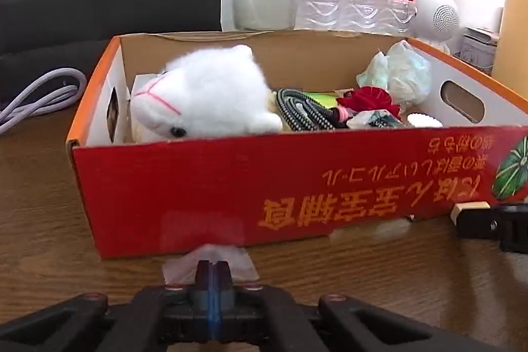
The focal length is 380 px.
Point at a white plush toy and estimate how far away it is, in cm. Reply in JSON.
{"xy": [207, 91], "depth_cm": 15.2}
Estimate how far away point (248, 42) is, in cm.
35.7
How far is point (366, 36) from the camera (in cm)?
36.7
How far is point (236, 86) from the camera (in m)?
0.16
